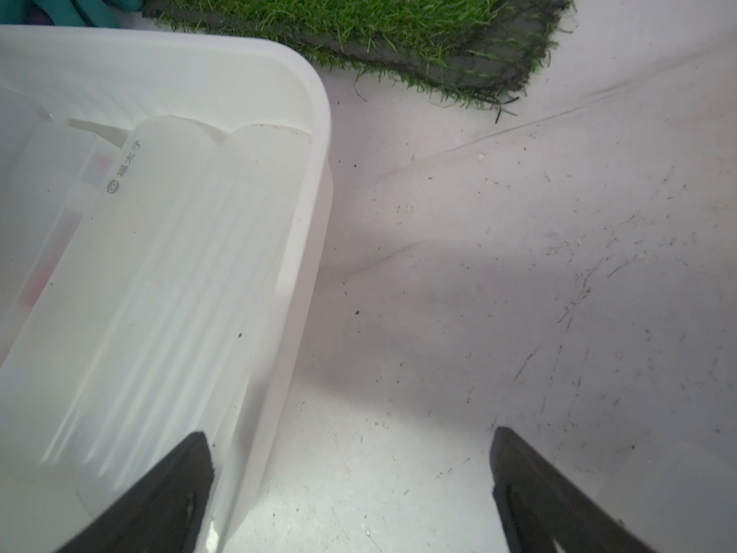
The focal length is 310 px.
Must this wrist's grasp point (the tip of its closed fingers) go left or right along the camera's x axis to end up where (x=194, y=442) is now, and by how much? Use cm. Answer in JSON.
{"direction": "left", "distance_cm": 4.3}

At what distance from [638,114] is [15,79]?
0.411m

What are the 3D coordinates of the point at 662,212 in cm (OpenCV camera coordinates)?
(16.0, -3.3, 18.2)

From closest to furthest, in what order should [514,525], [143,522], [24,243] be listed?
[143,522]
[514,525]
[24,243]

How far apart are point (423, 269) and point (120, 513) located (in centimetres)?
15.9

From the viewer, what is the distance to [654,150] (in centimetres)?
18.9

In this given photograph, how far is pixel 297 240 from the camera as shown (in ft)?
0.399

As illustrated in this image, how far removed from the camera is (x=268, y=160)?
18.2 cm

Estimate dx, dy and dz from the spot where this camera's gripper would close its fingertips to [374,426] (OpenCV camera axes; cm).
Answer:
(0.9, 2.8, 7.6)

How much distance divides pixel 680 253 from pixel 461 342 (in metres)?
0.122

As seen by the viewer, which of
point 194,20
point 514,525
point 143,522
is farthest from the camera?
point 194,20

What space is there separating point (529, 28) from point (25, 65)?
0.332 metres

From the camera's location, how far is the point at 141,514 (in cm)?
6.4

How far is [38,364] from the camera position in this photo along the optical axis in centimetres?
17.4

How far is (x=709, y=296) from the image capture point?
0.171 m

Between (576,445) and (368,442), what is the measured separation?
10.3cm

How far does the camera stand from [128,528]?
0.198ft

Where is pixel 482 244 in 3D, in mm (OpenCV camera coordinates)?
(66, -18, 187)

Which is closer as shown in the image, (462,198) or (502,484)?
(502,484)

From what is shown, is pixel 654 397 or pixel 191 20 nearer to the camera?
pixel 654 397

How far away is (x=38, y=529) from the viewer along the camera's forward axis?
0.143 metres

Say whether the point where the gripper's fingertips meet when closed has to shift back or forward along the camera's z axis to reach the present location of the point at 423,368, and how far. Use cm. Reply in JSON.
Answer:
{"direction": "forward", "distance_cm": 8.0}

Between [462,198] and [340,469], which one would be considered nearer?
[340,469]

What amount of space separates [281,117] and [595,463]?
233mm

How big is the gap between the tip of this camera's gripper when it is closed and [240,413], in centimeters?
4.1

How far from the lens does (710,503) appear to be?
0.153 m

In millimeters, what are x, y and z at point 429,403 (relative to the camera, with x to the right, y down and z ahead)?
(32, 64, 172)
